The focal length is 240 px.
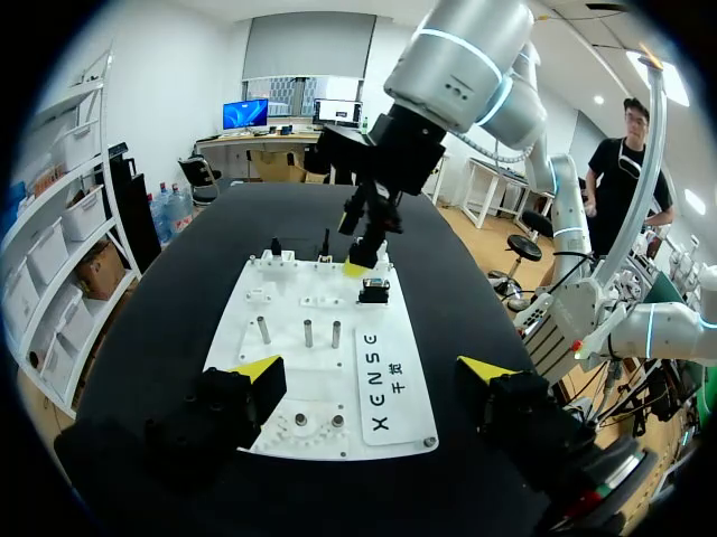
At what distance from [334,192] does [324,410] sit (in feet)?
2.16

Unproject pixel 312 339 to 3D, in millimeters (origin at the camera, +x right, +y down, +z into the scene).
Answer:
(-64, 73, 250)

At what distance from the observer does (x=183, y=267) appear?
0.33 metres

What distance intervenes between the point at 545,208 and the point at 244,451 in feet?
12.94

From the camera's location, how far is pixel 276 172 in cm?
169.4

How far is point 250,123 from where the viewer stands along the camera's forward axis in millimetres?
2460

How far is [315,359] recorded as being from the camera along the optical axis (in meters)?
0.24

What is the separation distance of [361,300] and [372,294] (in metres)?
0.02

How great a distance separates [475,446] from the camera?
18.0 centimetres

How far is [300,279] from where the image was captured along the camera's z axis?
353 mm

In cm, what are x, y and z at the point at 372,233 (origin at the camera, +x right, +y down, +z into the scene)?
(0.3, -4.1, 23.8)

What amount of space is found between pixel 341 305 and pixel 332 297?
22 millimetres

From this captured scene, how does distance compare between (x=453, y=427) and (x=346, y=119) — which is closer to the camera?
(x=453, y=427)

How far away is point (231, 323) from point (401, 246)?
35.8 cm

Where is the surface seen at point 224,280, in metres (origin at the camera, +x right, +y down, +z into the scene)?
(-0.234, 0.011, 0.331)

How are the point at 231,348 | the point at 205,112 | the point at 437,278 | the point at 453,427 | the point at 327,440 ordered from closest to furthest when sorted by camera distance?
the point at 327,440 < the point at 453,427 < the point at 231,348 < the point at 437,278 < the point at 205,112

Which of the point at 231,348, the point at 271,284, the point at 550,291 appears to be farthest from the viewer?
the point at 550,291

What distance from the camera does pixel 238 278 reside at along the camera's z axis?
0.34 m

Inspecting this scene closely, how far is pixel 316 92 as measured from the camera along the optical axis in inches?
100.20

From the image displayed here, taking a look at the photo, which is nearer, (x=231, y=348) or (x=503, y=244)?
(x=231, y=348)

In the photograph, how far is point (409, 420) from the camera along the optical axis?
8.01 inches

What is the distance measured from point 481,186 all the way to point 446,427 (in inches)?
133.38

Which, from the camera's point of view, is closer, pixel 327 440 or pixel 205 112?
pixel 327 440
